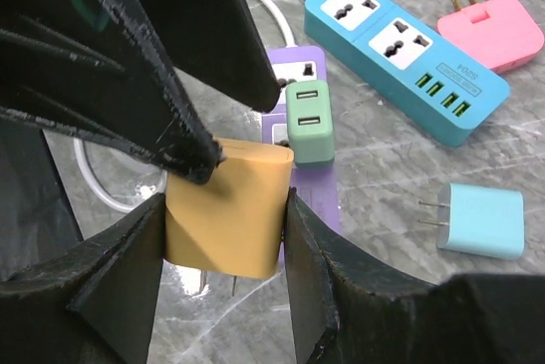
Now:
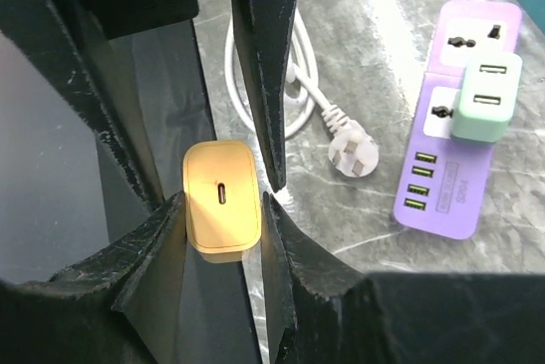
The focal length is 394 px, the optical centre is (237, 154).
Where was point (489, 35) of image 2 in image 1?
[304, 73]
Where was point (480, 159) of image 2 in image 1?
[327, 180]
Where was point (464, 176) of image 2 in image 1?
[318, 198]
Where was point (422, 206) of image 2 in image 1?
hidden
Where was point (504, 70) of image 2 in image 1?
[316, 93]
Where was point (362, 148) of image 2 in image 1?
hidden
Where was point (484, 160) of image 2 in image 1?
[331, 180]
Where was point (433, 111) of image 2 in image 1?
[277, 146]
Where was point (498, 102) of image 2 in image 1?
[318, 120]
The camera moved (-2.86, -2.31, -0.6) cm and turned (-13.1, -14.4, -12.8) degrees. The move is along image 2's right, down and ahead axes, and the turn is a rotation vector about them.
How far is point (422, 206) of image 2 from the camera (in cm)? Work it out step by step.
Same point in image 1: hidden, so can't triangulate
Depth by eye ≈ 24.9 cm
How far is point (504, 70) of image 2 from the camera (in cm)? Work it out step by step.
Same point in image 1: (316, 93)
Lens distortion: small
Without the rotation = (316, 93) rotated by (13.1, 14.4, 12.8) degrees = (461, 20)
Disparity in y = 20 - 70 = -50 px
Pixels from centre = 20 - 154 = -134 px
Depth = (focal length × move down - pixels from centre × move ahead) / disparity = (394 × (-2.31) - (-134) × (-0.6)) / (-50) = (-910.14 - 80.4) / (-50) = -990.54 / (-50) = 19.8 cm
